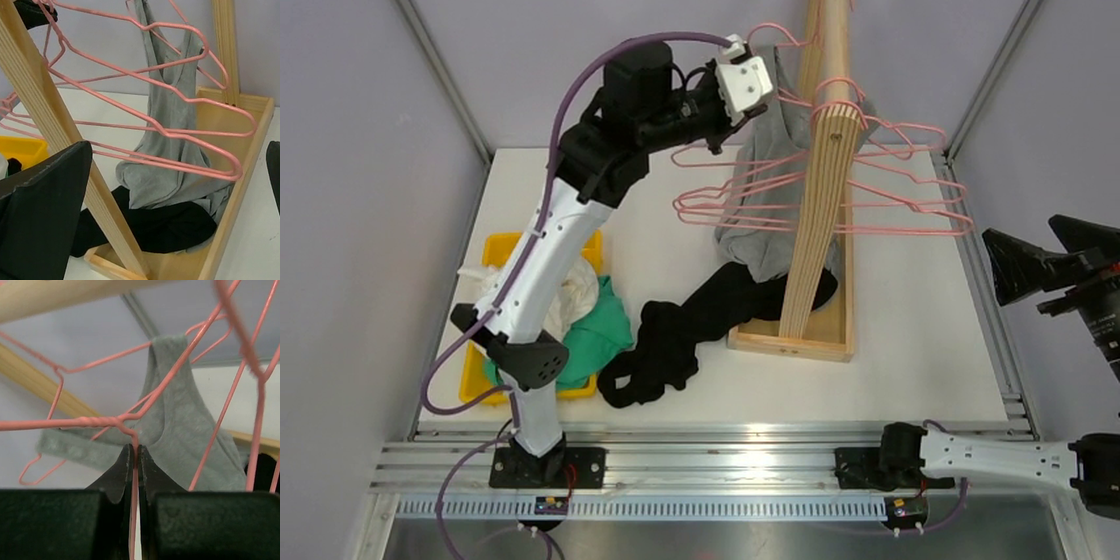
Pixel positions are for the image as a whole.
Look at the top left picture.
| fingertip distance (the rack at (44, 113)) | 211 mm |
